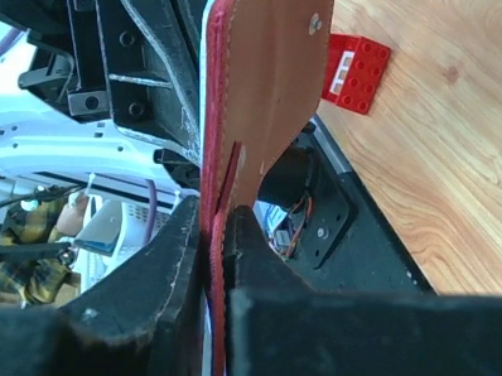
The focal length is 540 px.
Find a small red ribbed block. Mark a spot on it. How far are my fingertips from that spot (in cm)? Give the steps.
Where the fingertips would meet: at (218, 210), depth ≈ 14.9 cm
Small red ribbed block: at (356, 72), depth ≈ 47.4 cm
Ahead = object depth - fingertip depth = 47.4 - 14.9 = 32.5 cm
Right of the fingertips ≈ 10.7 cm
Down from the fingertips ≈ -8.1 cm
Distance = √(ahead² + right² + down²) = √(32.5² + 10.7² + (-8.1)²) = 35.2 cm
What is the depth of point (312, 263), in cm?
48.8
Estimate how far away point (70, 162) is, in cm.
50.7
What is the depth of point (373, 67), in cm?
47.6
